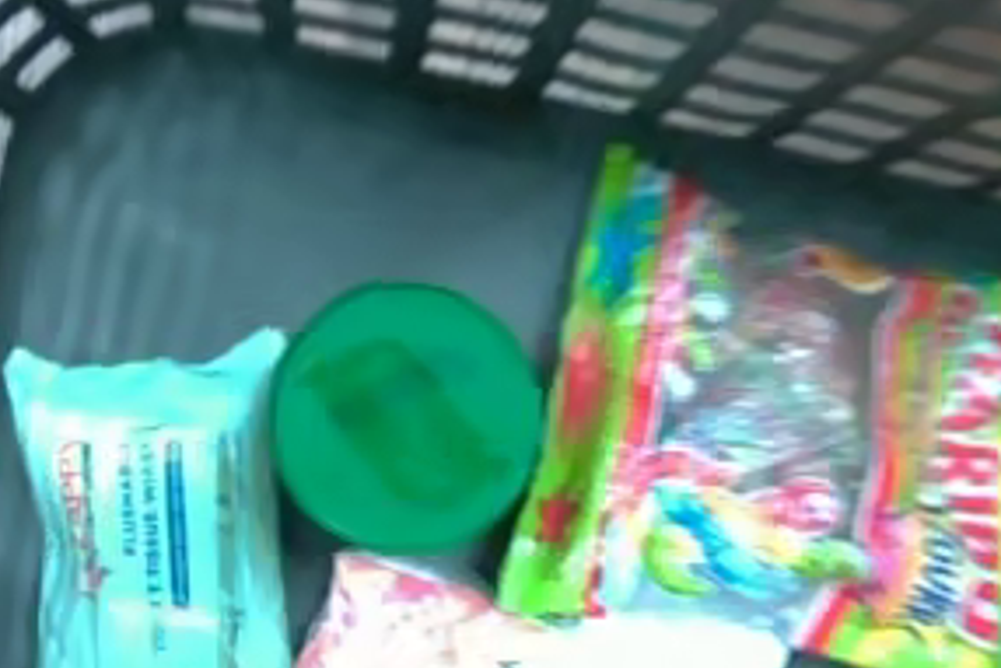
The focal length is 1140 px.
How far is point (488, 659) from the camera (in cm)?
32.8
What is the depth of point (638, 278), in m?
0.33
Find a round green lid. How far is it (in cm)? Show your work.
Pixel: (407, 421)
Opposite edges: (407, 285), (407, 554)
Apparent size = 554 - 285 = 269 px
True size ≈ 6.6 cm
Distance from the camera = focal length · true size / apparent size = 1140 · 6.6 / 269 = 28.0 cm
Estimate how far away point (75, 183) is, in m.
0.33
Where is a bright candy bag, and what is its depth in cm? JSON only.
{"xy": [827, 438], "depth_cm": 33.2}
